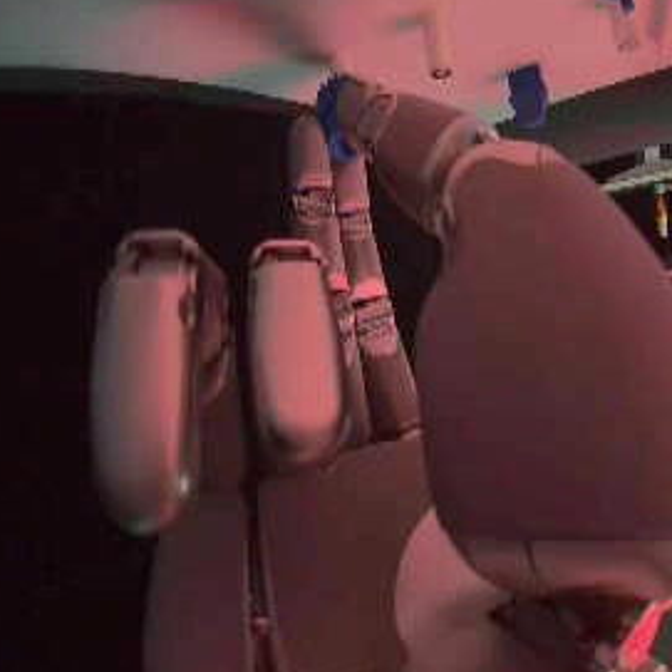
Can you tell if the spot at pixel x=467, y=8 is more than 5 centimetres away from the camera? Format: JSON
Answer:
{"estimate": true}
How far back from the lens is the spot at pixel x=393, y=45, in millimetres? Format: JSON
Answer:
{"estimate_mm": 105}
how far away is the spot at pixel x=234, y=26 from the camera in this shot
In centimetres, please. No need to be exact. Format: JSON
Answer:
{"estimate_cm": 8}
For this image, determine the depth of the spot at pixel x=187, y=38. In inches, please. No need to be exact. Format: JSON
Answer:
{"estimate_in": 3}
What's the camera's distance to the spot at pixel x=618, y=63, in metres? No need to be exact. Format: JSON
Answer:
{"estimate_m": 0.11}
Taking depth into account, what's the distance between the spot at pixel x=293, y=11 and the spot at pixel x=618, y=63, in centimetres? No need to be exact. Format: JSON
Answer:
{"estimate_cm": 17}
